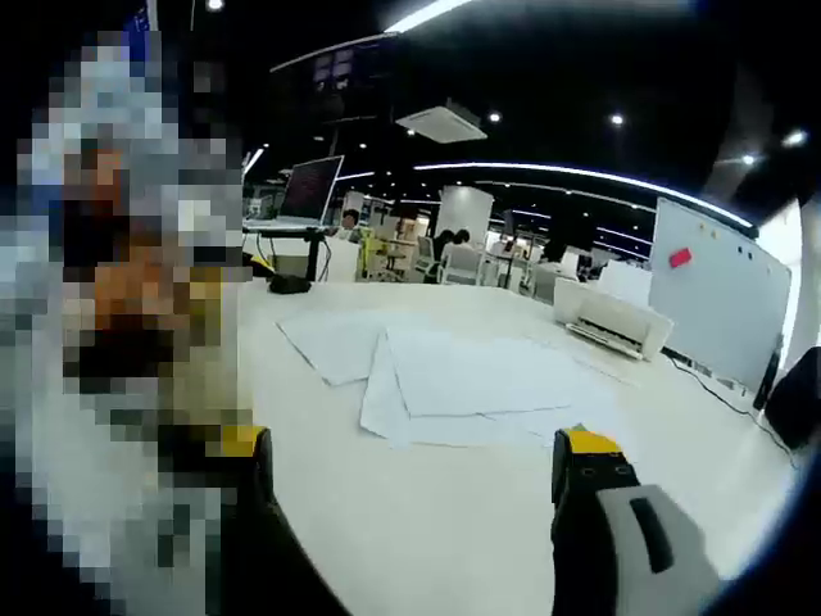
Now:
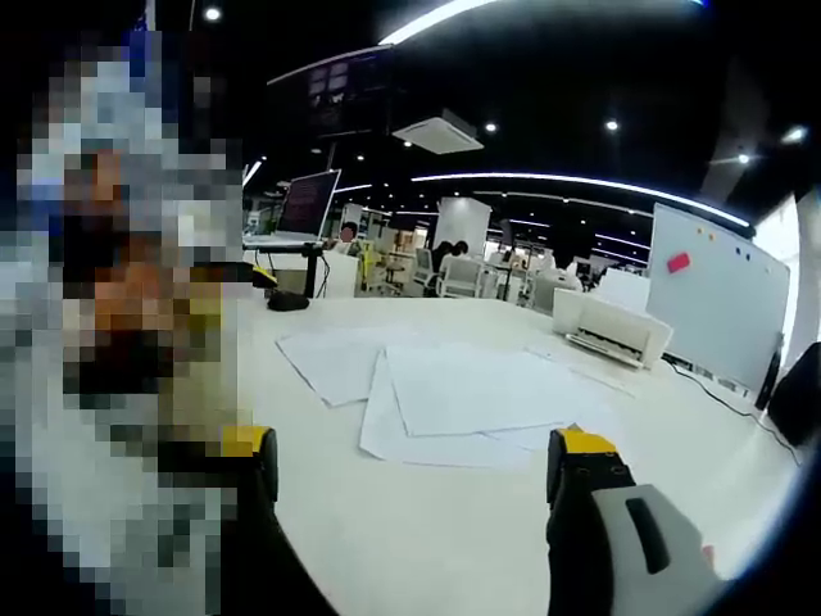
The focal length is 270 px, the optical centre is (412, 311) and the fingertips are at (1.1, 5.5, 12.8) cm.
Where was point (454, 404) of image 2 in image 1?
[455, 387]
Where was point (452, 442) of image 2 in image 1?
[452, 422]
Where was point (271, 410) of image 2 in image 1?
[272, 391]
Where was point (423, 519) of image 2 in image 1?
[424, 499]
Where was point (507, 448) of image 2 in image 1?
[507, 429]
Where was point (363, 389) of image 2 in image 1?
[364, 369]
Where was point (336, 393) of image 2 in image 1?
[337, 372]
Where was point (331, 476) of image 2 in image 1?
[331, 455]
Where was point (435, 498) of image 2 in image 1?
[436, 478]
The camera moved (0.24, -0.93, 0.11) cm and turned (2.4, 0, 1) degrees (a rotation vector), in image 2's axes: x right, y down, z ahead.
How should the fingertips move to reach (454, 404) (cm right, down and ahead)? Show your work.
In image 1: (455, 387)
Lens distortion: small
With the camera's turn undone = (455, 387) rotated by (-2.4, 0, -1) degrees = (457, 399)
Shift in y = 399 - 404 = -5 px, too small to triangulate
Estimated depth: about 31.8 cm
Right of the camera: about 5.2 cm
Down from the camera: about 11.6 cm
From the fingertips = (right, down, depth) - fingertips = (5.2, 11.6, 31.8) - (1.1, 5.5, 12.8) = (4.1, 6.1, 19.0) cm
Between the fingers? no
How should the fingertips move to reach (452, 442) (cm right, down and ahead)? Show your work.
In image 1: (452, 422)
Lens distortion: small
With the camera's turn undone = (452, 422) rotated by (-2.4, 0, -1) degrees = (455, 435)
Shift in y = 435 - 442 = -7 px, too small to triangulate
Estimated depth: about 24.7 cm
Right of the camera: about 4.0 cm
Down from the camera: about 13.2 cm
From the fingertips = (right, down, depth) - fingertips = (4.0, 13.2, 24.7) - (1.1, 5.5, 12.8) = (2.9, 7.7, 11.9) cm
Between the fingers? no
